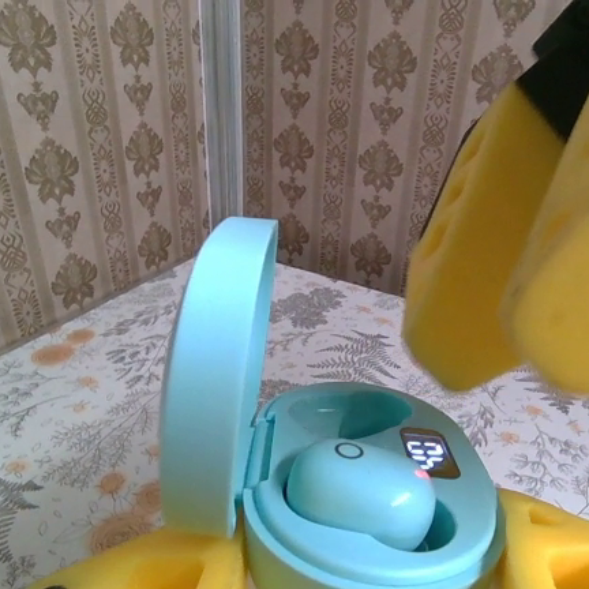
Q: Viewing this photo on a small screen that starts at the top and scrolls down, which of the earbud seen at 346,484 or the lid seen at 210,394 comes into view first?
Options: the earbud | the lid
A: the lid
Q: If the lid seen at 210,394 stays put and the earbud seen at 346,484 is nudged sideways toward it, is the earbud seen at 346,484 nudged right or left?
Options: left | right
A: left
